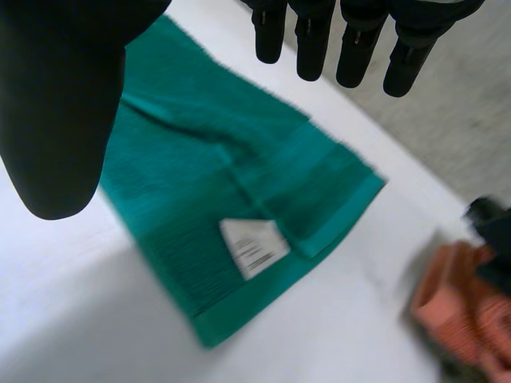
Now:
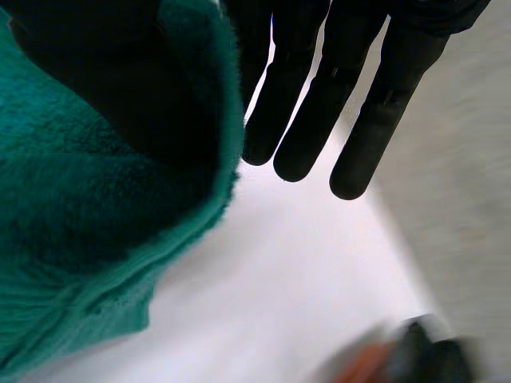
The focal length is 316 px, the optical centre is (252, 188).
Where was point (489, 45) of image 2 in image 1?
out of view
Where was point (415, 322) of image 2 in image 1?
[475, 200]
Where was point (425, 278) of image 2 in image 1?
[460, 184]
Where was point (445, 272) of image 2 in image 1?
[478, 170]
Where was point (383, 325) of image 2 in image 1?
[442, 232]
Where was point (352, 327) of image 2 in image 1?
[415, 236]
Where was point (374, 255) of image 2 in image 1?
[405, 174]
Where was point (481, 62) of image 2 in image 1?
out of view
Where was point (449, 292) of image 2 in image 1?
[489, 188]
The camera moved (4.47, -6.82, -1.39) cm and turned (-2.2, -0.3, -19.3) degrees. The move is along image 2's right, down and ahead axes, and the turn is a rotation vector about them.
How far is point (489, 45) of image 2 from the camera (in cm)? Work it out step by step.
Same point in image 1: out of view, so can't triangulate
Depth: about 46.5 cm
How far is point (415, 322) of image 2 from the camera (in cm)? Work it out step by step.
Same point in image 1: (475, 200)
Lens distortion: small
Without the rotation = (475, 200) rotated by (2.2, 0.3, 19.3) degrees = (462, 261)
Shift in y = 261 - 322 = -61 px
Pixels from centre = 261 - 188 = 73 px
Depth = (focal length * move down - pixels from centre * move ahead) / shift = (316 * (-6.82) - 73 * (-1.39)) / (-61) = (-2155.12 - (-101.47)) / (-61) = -2053.65 / (-61) = 33.7 cm
